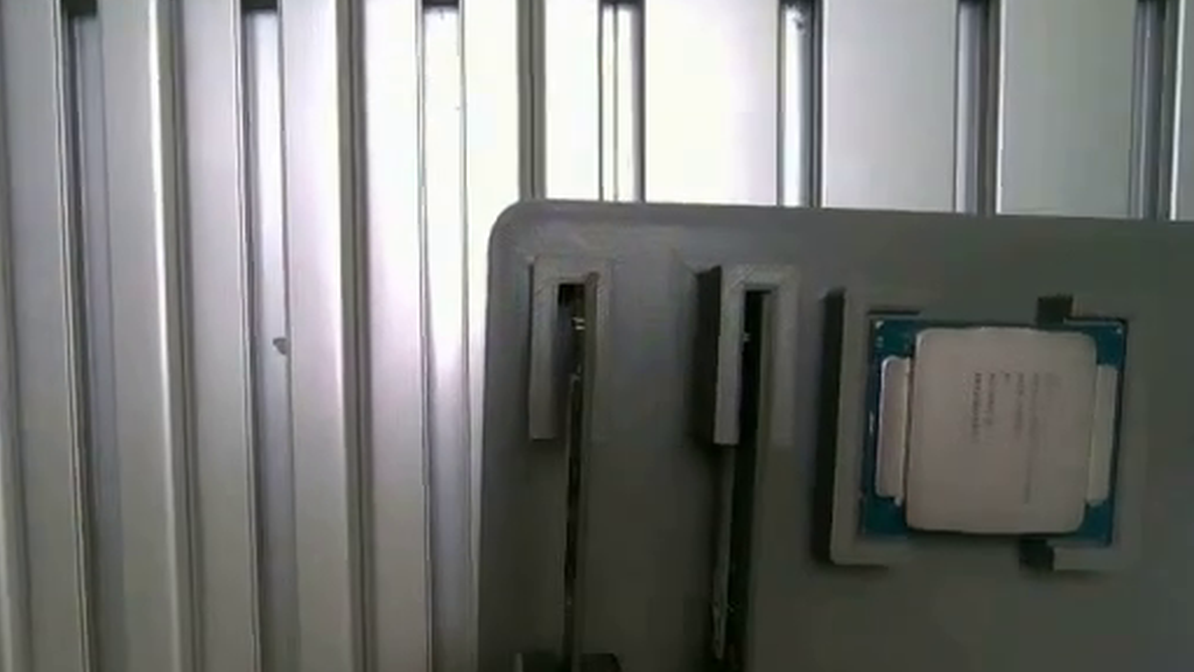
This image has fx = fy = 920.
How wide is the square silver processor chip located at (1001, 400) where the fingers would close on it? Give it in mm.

Just about 39 millimetres.

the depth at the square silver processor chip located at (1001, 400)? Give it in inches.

The camera is 7.3 inches from the square silver processor chip located at (1001, 400).

